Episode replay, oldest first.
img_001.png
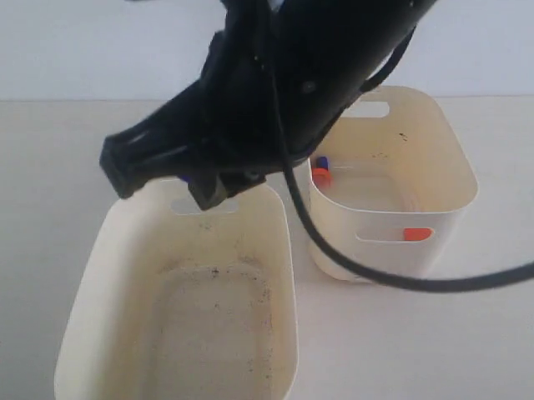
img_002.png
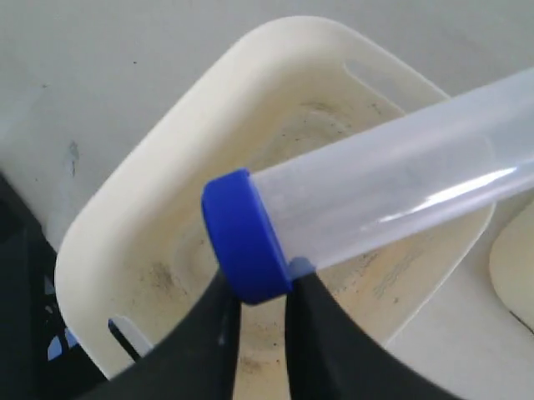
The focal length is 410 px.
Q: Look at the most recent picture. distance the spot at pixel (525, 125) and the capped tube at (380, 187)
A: Around 0.044 m, point to point.
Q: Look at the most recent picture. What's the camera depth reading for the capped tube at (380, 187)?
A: About 0.113 m.
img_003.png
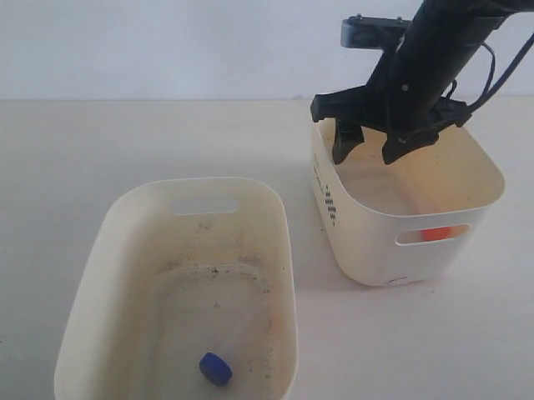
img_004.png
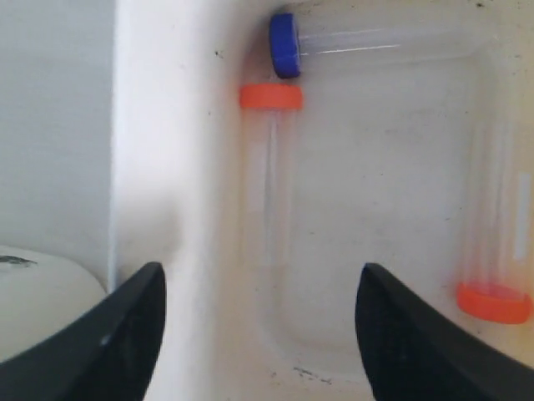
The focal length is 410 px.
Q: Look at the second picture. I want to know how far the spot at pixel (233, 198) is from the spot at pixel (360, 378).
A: Around 0.046 m.
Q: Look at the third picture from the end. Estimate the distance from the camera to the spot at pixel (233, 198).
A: It's roughly 0.096 m from the lens.
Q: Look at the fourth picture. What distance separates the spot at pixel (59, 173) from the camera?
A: 0.276 m or so.
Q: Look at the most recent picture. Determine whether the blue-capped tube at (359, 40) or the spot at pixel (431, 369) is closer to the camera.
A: I'd say the spot at pixel (431, 369).
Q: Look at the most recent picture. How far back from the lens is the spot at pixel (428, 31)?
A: Approximately 0.230 m.
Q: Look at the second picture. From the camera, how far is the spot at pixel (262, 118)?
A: Looks like 0.352 m.
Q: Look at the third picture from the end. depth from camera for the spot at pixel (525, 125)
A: 0.115 m.
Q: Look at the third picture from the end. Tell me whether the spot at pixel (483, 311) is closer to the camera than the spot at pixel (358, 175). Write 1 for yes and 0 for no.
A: 0
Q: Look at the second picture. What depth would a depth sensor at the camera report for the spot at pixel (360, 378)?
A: The camera is 0.065 m from the spot at pixel (360, 378).
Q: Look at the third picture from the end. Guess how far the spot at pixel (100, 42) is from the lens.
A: Roughly 0.421 m.
